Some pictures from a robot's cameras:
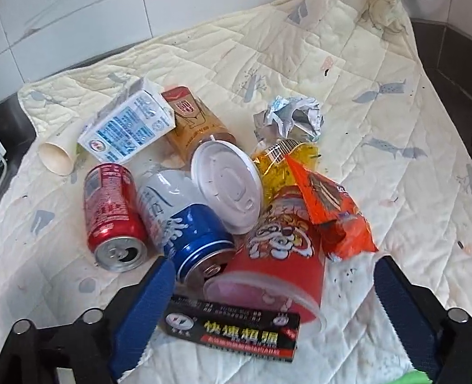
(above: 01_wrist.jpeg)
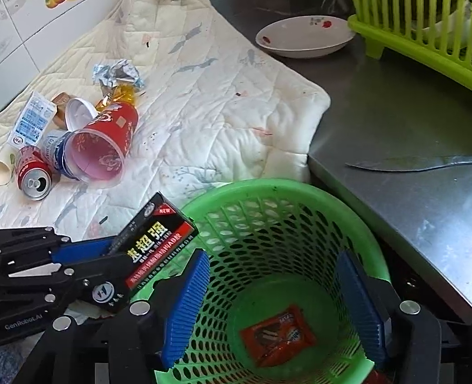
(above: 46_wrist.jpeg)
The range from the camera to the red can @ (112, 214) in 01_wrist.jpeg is 24 centimetres.
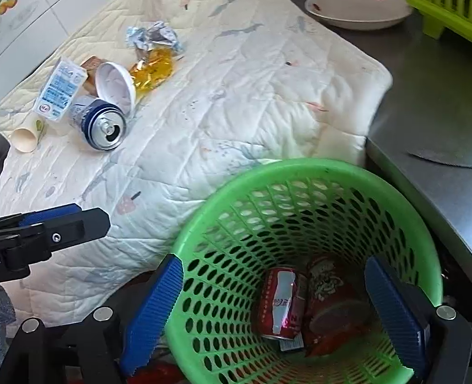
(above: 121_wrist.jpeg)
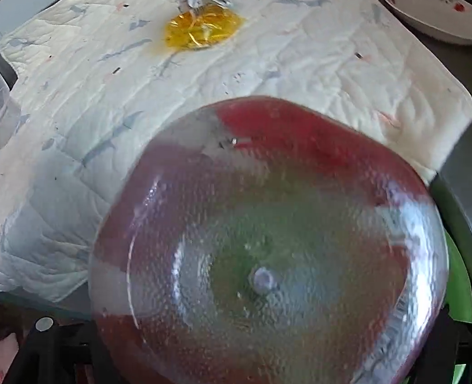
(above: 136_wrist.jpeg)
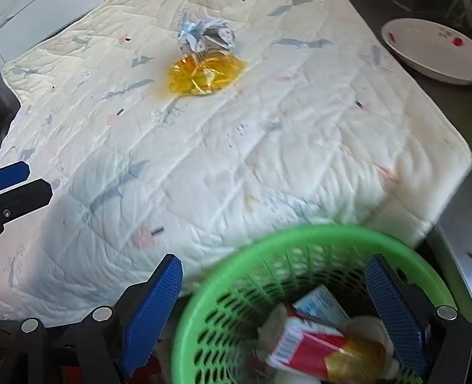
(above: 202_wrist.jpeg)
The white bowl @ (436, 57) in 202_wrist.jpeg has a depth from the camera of 31 centimetres.
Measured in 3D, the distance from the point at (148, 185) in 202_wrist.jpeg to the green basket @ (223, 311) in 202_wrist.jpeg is 15 centimetres.
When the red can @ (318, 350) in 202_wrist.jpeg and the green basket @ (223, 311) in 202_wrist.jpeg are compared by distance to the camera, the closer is the red can.
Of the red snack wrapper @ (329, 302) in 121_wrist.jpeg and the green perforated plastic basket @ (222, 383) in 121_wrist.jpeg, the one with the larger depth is the red snack wrapper.
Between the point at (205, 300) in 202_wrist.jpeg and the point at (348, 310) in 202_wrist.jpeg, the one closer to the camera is the point at (205, 300) in 202_wrist.jpeg.
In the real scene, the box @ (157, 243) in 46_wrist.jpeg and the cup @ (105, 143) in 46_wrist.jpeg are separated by 20 centimetres, point to point.
